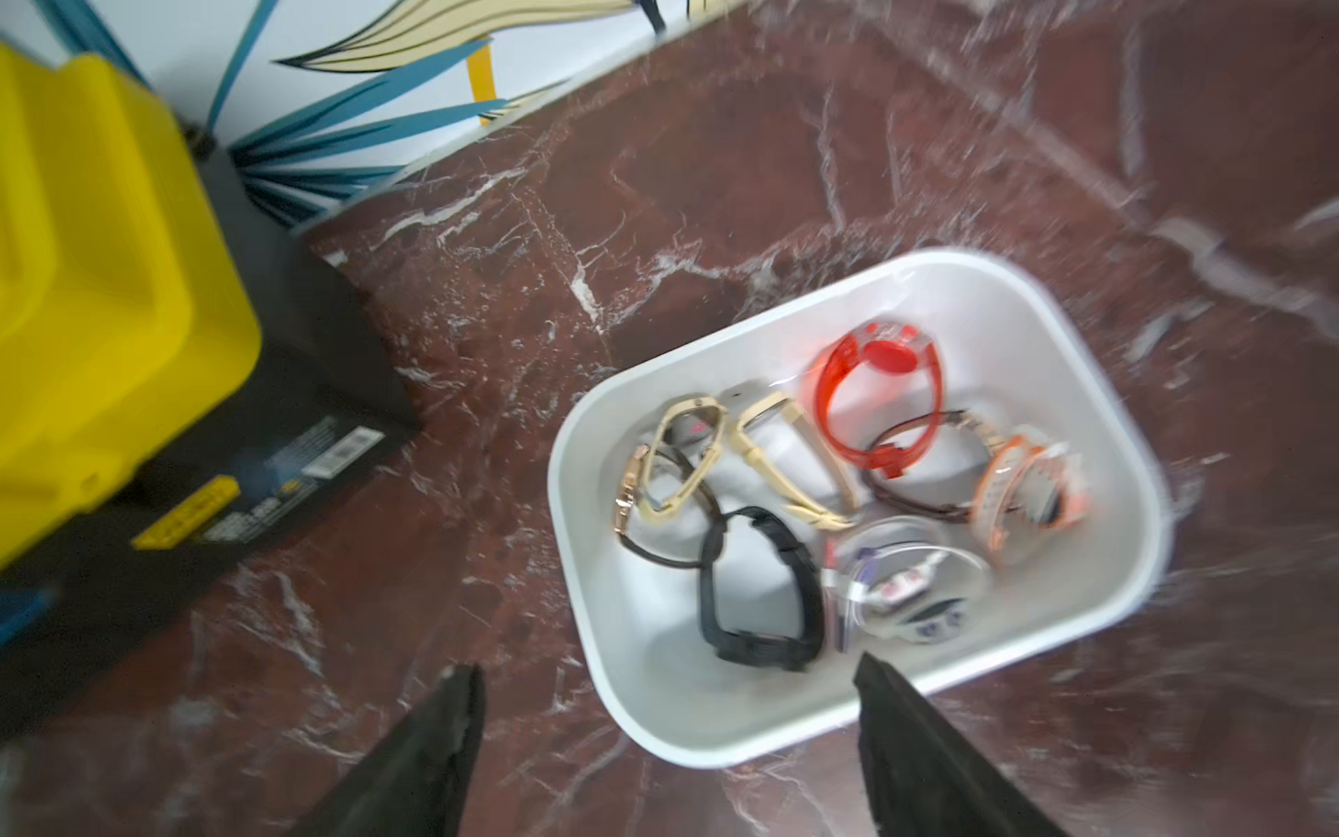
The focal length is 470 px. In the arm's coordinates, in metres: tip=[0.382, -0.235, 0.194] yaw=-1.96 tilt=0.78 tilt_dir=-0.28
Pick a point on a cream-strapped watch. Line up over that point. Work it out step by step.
Cream-strapped watch: pixel (806, 510)
Where the gripper would land: (700, 619)
Error right in the picture ≈ 0.056 m
Error up in the picture ≈ 0.049 m
Picture right, in the arm's axes = (cos(yaw), sin(yaw)) = (cos(-1.96), sin(-1.96)) = (-0.379, -0.925)
Picture up, in the arm's axes = (-sin(yaw), cos(yaw)) = (0.925, -0.379)
Move = error right · picture right + error up · picture up = 0.056 · (-0.379, -0.925) + 0.049 · (0.925, -0.379) = (0.024, -0.070) m
New position = tip + move = (0.382, -0.235) + (0.024, -0.070) = (0.406, -0.305) m
Length of the move = √(0.024² + (-0.070)²) = 0.074 m
Lined up already (within 0.02 m)? 0.074 ≥ 0.02, so no
